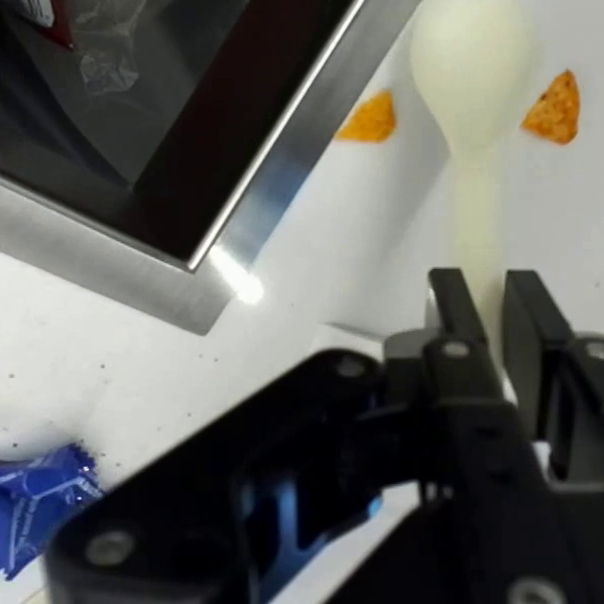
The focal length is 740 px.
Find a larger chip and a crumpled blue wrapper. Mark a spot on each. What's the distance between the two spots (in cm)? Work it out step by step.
Larger chip: pixel (555, 110), depth ≈ 26.6 cm
Crumpled blue wrapper: pixel (28, 492), depth ≈ 21.6 cm
Offset across the image ≈ 20.7 cm
Depth offset = 26.6 - 21.6 = 5.0 cm
Total distance = √(offset across the image² + depth offset²) = √(20.7² + 5.0²) = 21.3 cm
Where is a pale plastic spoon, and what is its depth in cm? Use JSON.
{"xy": [474, 61], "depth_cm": 19.8}
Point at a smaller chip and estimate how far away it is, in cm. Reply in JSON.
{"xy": [368, 118], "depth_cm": 23.1}
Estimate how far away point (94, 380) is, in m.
0.219
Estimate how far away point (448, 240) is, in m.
0.264
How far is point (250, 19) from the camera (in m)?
0.269
